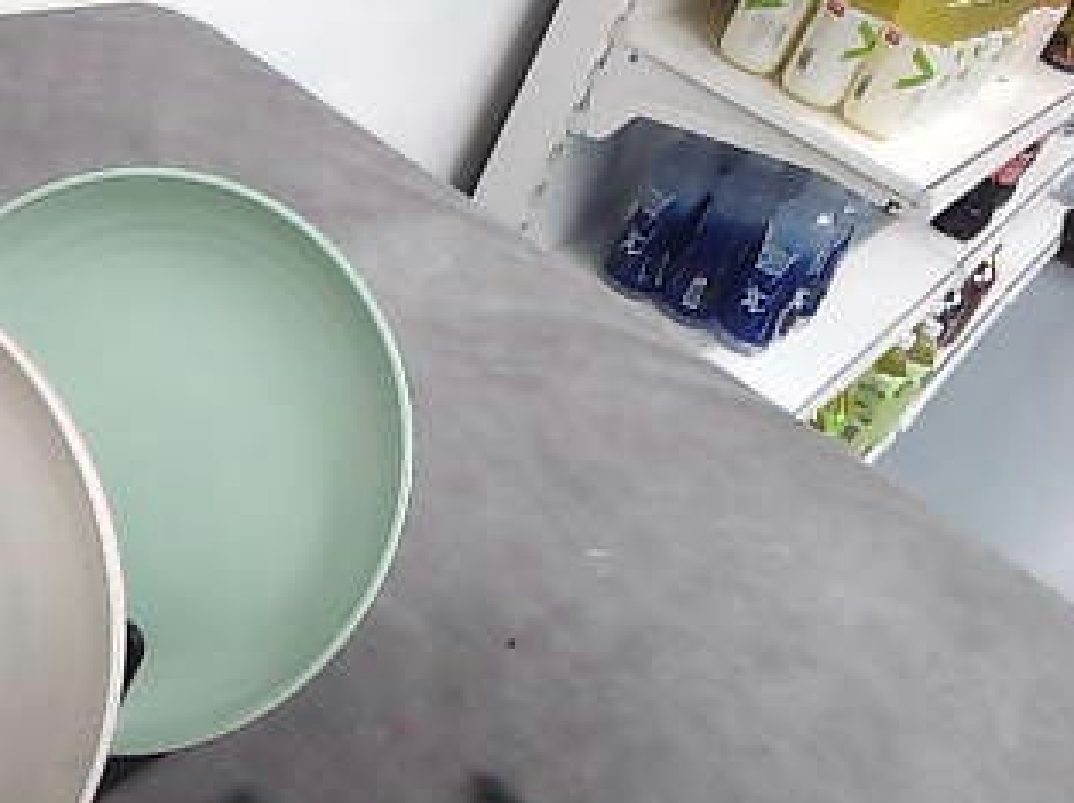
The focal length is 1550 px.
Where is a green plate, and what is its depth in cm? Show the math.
Position in the image: (211, 341)
Edge pixels: (112, 172), (305, 679)
Size in pixels = √((305 − 112)² + (679 − 172)²) = 542 px
Real size ≈ 19.3 cm
Depth = focal length × real size / size in pixels = 1550 × 19.3 / 542 = 55.2 cm
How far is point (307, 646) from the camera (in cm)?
51.5
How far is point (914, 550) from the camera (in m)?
0.91
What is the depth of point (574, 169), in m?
1.87
